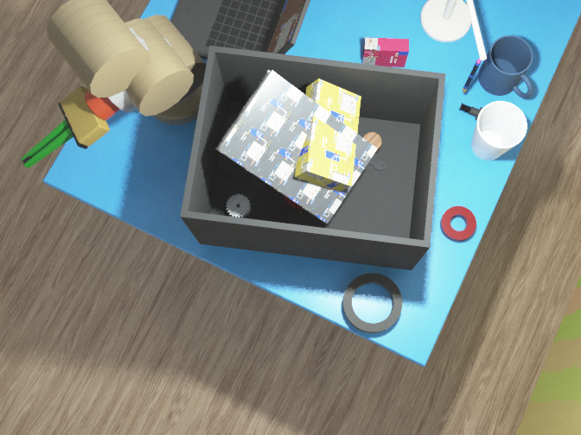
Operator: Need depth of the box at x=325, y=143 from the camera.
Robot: ~4.1 feet
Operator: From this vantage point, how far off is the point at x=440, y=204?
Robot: ~4.7 feet
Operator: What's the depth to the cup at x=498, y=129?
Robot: ~4.7 feet
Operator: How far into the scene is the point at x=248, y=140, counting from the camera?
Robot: ~4.0 feet
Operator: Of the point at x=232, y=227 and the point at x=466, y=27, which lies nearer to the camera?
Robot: The point at x=232, y=227
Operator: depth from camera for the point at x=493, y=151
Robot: ~4.5 feet
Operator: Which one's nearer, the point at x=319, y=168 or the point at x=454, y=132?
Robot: The point at x=319, y=168
